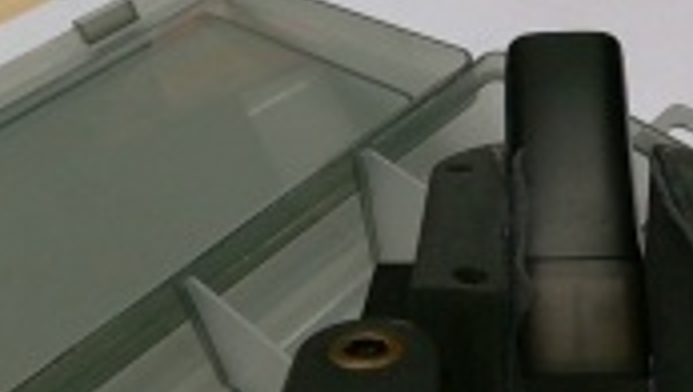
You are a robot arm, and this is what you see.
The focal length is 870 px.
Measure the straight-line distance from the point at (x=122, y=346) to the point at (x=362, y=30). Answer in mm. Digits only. 124
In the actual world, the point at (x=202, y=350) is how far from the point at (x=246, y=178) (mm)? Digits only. 58
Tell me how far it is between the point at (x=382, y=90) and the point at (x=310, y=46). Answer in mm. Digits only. 38
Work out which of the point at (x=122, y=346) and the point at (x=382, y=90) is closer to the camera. point at (x=122, y=346)
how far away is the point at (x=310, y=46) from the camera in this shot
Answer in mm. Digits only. 281
